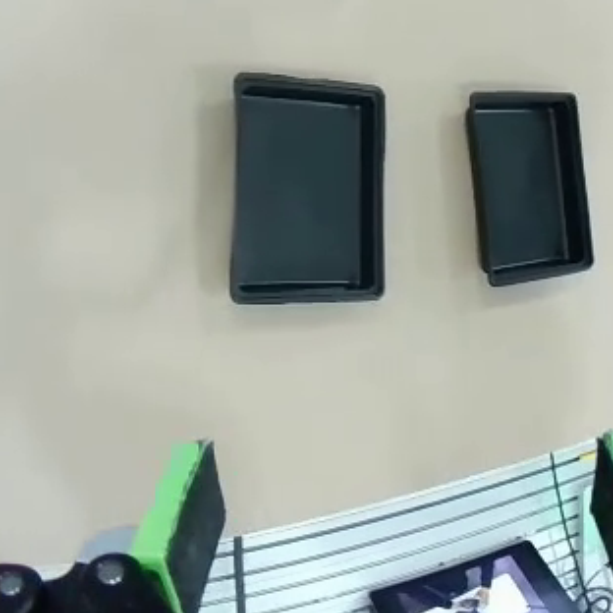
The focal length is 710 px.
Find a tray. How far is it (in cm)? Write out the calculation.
Position in the image: (309, 228)
Edges: (307, 81), (307, 301)
Size in the image = 301 − 81 = 220 px
Real size ≈ 18.8 cm
Depth = focal length × real size / size in the image = 710 × 18.8 / 220 = 60.7 cm
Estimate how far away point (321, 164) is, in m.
0.63
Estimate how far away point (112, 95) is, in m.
0.54
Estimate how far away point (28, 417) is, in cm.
50.8
